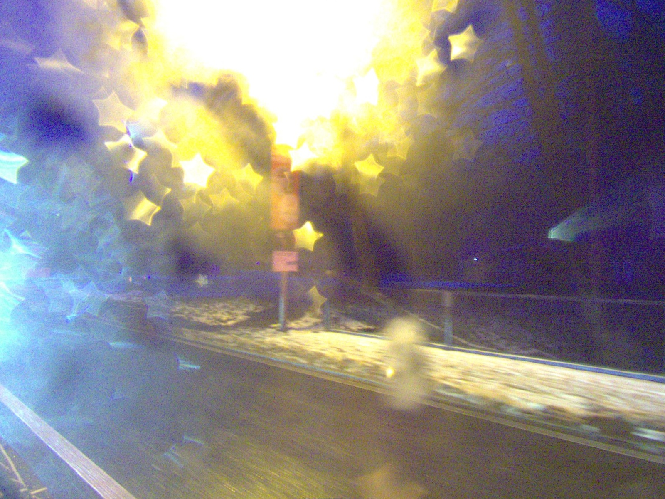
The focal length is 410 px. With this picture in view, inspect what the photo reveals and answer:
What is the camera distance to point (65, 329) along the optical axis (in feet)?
30.9

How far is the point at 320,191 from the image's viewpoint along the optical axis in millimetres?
17187

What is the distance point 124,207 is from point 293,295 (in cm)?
6069

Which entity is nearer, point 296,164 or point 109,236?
point 296,164

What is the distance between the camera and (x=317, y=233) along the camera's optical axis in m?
16.9

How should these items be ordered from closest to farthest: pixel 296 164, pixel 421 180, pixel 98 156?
pixel 296 164 < pixel 421 180 < pixel 98 156

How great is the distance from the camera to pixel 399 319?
11.0m

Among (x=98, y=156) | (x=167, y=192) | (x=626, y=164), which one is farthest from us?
(x=98, y=156)

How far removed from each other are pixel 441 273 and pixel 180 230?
3196cm

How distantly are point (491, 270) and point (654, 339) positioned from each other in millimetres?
25069

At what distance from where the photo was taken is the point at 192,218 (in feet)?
207

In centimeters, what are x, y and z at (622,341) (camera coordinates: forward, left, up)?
(1376, -965, -296)

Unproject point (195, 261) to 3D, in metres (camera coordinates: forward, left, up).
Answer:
(44.12, 14.49, -1.23)

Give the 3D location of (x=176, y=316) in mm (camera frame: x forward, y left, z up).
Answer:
(11087, 4150, -1739)

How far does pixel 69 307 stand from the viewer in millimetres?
13886

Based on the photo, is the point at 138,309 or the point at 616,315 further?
the point at 138,309

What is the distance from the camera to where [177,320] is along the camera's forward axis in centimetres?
1038

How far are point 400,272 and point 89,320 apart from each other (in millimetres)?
30523

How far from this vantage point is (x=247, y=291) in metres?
22.3

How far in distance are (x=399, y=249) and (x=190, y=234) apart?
90.8 feet

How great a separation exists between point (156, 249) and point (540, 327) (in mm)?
43123

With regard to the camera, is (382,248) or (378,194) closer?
(382,248)

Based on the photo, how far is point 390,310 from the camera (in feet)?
38.6
